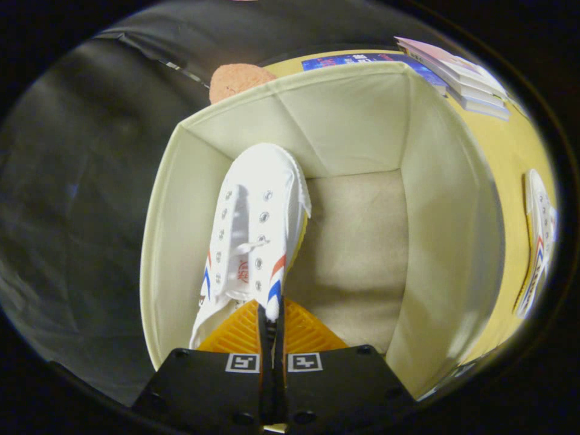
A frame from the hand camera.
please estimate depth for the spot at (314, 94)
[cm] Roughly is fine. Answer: 11 centimeters
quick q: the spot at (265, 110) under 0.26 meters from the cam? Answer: yes
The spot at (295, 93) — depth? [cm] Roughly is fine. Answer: 11 centimeters
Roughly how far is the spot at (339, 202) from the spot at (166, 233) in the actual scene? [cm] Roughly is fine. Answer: 20 centimeters
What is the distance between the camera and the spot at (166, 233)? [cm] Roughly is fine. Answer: 14 centimeters
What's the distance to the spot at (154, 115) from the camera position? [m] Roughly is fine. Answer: 0.39 meters
